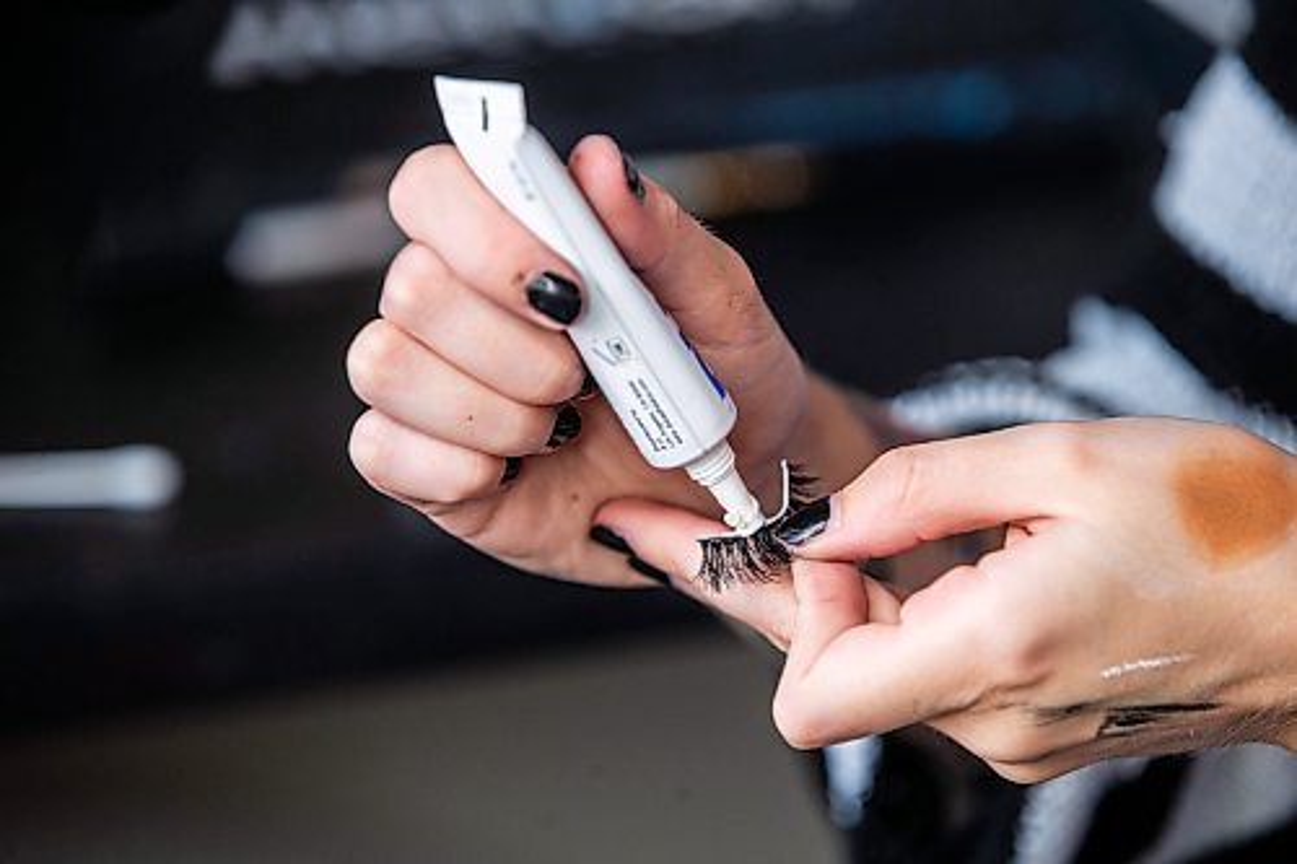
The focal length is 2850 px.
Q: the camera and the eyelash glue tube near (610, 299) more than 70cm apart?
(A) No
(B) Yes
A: A
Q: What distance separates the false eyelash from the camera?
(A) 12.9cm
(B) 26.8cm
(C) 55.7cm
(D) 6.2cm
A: C
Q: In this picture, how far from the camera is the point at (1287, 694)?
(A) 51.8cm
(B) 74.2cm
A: A
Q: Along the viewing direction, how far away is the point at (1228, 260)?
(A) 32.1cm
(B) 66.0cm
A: B
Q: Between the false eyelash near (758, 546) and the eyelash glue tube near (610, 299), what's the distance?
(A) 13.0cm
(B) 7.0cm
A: B
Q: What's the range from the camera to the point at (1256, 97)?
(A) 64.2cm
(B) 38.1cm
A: A
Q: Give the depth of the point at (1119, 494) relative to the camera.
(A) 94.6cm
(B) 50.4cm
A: B
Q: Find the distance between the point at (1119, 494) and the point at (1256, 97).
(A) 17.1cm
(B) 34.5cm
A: A
